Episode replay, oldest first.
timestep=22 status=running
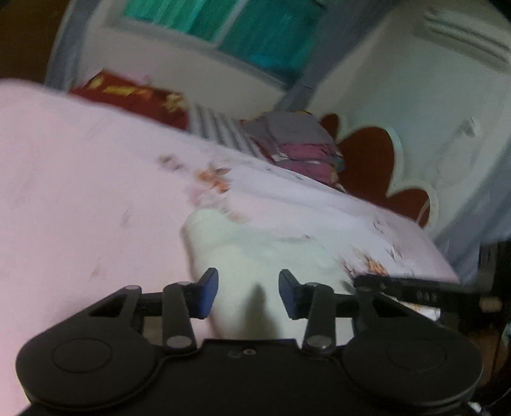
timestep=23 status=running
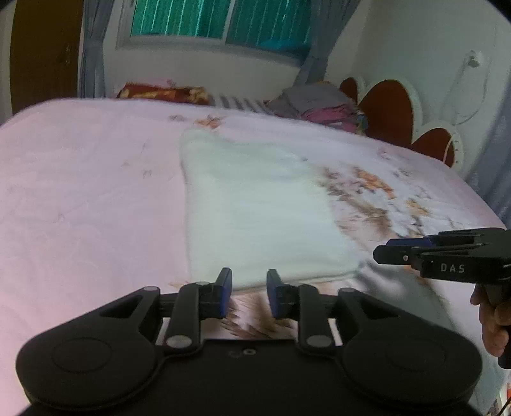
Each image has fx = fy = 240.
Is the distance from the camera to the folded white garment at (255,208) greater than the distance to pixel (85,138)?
No
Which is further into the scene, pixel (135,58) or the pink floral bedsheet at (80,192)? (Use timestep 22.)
Pixel (135,58)
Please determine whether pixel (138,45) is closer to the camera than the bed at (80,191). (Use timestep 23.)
No
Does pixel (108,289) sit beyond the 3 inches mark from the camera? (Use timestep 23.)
Yes
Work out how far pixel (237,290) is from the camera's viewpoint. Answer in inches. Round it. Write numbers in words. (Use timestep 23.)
Eight inches
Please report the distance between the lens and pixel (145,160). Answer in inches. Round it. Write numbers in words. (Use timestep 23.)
Twelve inches
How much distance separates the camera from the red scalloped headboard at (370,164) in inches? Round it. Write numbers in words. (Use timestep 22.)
Fifty-eight inches
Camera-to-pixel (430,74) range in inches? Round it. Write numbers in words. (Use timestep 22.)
Forty-four inches
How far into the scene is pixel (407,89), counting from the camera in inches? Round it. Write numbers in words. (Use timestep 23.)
Forty-six inches
